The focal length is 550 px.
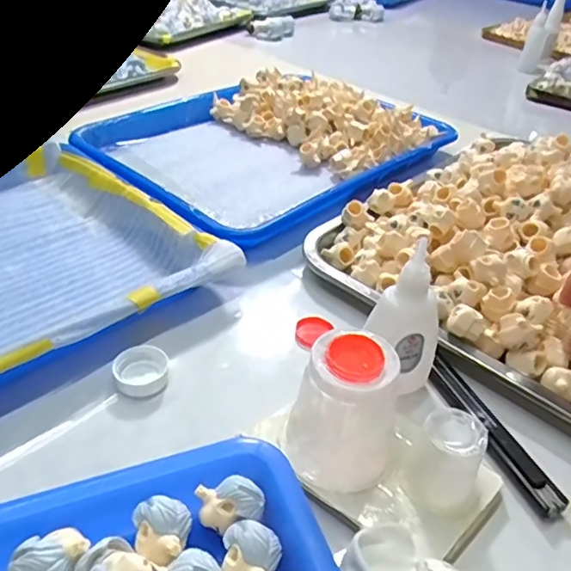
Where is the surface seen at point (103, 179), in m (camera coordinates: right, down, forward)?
(-0.148, -0.087, 0.448)

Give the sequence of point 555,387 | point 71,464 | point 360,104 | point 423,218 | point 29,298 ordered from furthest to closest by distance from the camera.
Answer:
point 360,104, point 423,218, point 29,298, point 555,387, point 71,464

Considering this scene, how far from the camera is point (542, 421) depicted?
31.2 cm

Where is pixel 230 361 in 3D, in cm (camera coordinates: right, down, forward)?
(-3.4, 4.6, 33.4)

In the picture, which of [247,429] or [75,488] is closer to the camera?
[75,488]

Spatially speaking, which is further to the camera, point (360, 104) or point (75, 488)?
point (360, 104)

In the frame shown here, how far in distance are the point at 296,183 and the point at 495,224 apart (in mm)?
192

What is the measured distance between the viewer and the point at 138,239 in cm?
41.3

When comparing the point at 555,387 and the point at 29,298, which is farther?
the point at 29,298

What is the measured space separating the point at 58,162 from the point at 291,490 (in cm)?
37.9

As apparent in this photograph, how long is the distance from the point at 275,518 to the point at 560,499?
138 mm

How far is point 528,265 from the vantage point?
0.358 meters

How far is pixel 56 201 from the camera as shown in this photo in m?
0.459

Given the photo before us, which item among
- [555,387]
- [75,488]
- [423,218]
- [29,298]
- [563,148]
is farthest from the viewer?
[563,148]

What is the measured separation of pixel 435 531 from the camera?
24.7 cm

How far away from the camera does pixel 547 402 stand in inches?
11.87

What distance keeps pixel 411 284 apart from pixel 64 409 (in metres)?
0.196

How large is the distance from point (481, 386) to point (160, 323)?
0.667 feet

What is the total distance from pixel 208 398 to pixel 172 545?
0.099 metres

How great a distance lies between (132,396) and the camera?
30.4 centimetres

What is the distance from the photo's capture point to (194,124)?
603 mm

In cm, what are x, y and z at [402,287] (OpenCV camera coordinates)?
(6.1, 0.1, 28.5)

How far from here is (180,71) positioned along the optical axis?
0.749 m
